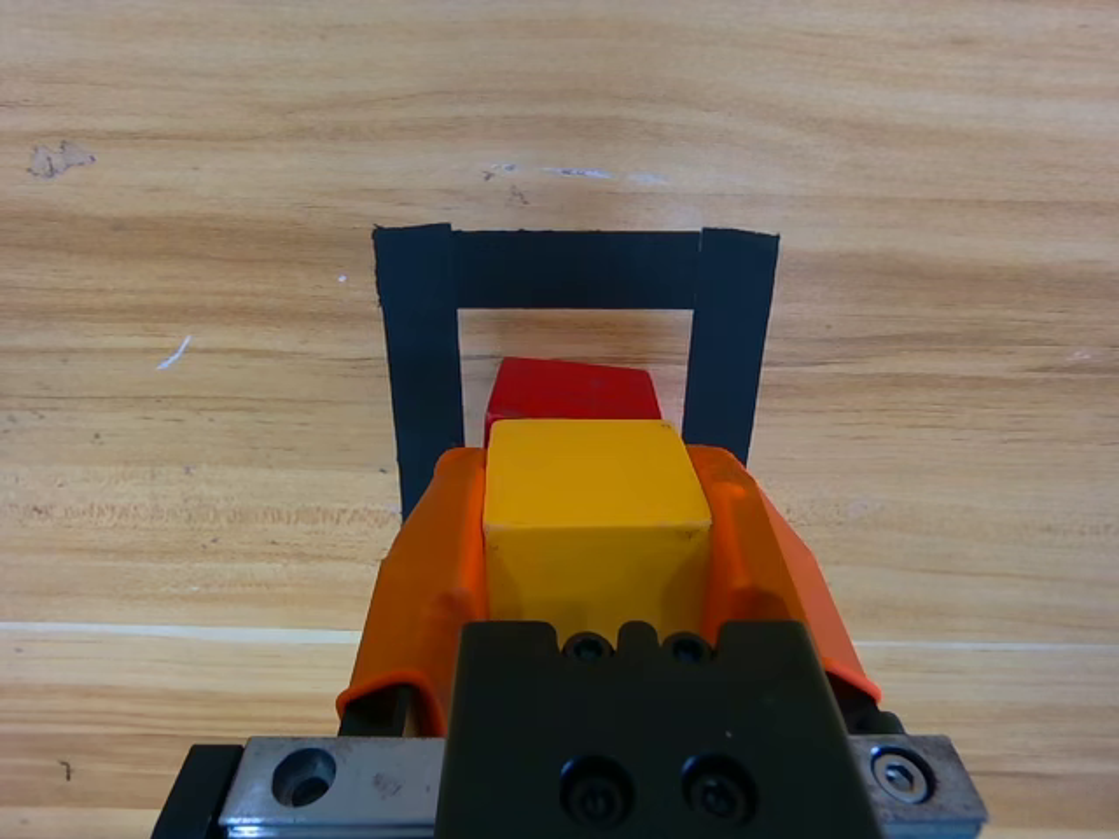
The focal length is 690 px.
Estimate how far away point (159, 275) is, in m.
0.18
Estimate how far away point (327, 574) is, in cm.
21.8
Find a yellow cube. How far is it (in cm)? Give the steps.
Location: (597, 516)
Edges: (485, 531), (708, 531)
Apparent size = 708 - 485 = 223 px
Physical size ≈ 3.8 cm
Depth = focal length * physical size / apparent size = 690 * 3.8 / 223 = 11.8 cm
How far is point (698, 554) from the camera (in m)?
0.12
